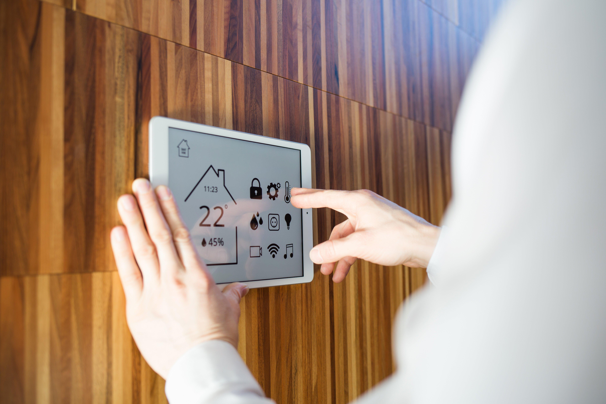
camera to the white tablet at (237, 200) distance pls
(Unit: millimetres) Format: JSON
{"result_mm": 534}
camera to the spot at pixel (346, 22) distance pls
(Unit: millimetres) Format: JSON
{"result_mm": 713}
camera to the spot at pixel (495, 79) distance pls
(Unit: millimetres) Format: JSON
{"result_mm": 307}
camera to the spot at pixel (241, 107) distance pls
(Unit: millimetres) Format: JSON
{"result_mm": 560}
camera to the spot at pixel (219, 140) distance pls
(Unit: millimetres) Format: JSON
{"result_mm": 514}
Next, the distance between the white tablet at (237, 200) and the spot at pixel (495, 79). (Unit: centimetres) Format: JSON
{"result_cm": 32.3}
